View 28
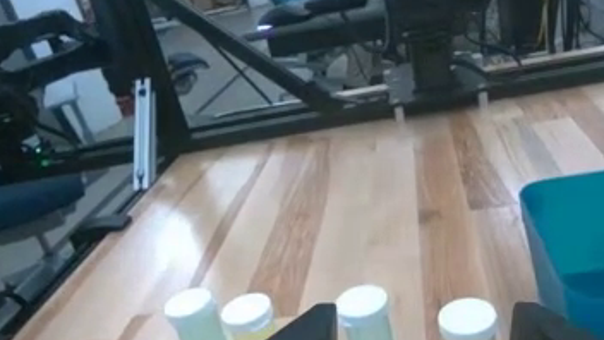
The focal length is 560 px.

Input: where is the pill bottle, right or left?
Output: right
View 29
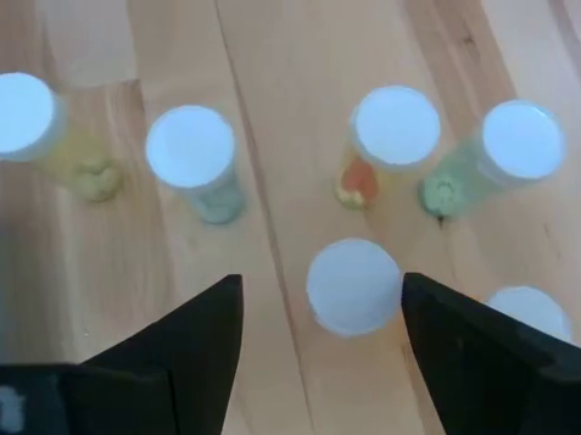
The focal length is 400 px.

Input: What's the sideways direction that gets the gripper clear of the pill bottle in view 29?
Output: right
